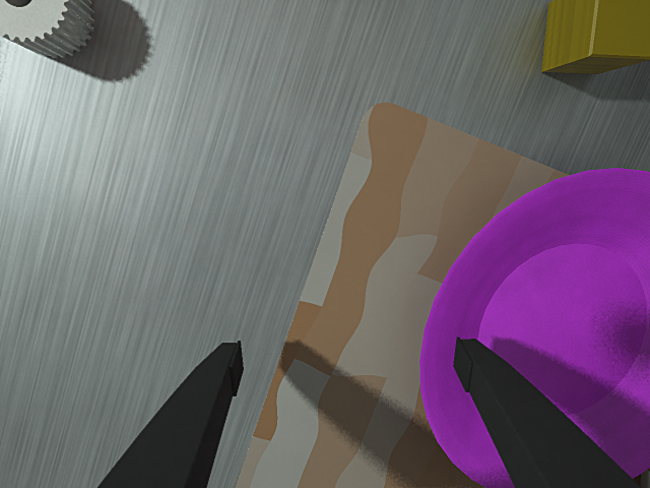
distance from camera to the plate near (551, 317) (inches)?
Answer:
around 8.5 inches
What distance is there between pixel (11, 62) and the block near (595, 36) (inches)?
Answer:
around 9.3 inches
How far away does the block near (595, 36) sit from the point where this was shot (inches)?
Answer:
around 6.4 inches
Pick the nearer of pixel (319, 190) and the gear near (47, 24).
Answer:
the gear near (47, 24)
